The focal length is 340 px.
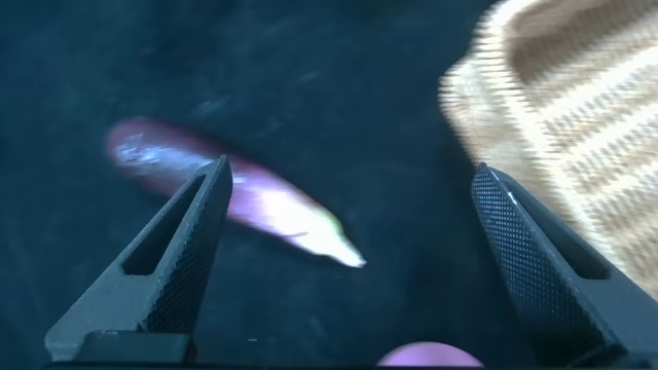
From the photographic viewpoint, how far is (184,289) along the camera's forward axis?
0.283 ft

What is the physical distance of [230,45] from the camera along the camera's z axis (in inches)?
9.08

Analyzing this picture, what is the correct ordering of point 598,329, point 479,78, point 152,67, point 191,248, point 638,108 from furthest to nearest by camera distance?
1. point 152,67
2. point 638,108
3. point 479,78
4. point 191,248
5. point 598,329

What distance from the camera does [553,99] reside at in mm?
205

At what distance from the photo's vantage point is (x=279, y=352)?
8.56 inches

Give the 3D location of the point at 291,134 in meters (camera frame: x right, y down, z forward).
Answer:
(-0.024, -0.036, 0.223)

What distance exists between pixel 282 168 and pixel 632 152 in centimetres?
21.5

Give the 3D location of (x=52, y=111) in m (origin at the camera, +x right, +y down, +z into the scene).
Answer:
(-0.202, -0.057, 0.243)

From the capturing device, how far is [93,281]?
0.763ft

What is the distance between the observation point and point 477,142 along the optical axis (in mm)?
197

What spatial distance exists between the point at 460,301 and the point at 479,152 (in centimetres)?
9.3

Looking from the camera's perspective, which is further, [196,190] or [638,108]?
[638,108]

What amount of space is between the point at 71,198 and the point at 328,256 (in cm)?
19.0

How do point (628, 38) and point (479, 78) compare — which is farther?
point (628, 38)

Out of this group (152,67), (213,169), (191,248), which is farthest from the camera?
(152,67)

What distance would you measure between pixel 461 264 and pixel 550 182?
0.271ft

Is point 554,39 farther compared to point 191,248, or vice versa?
point 554,39

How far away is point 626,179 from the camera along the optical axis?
0.650 ft

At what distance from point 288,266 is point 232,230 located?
4.5 centimetres

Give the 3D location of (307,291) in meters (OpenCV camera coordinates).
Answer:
(-0.013, 0.067, 0.218)

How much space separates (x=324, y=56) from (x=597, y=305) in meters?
0.200

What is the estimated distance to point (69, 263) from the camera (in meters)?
0.235

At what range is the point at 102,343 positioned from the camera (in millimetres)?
63
